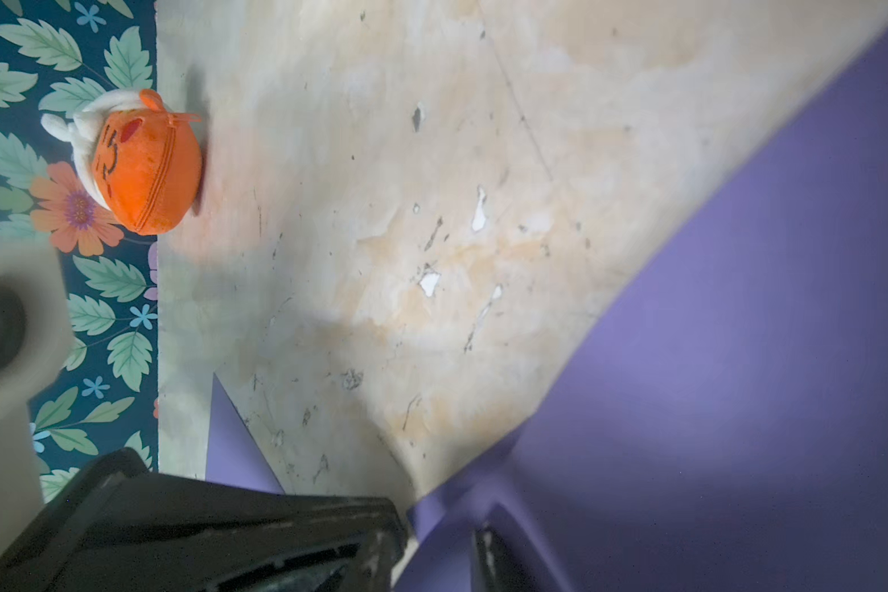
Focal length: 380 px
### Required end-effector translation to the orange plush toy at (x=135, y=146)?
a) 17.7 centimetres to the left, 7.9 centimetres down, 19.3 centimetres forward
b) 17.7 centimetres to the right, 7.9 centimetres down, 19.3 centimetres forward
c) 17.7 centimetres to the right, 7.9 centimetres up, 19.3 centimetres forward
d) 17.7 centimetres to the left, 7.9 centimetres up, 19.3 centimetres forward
d

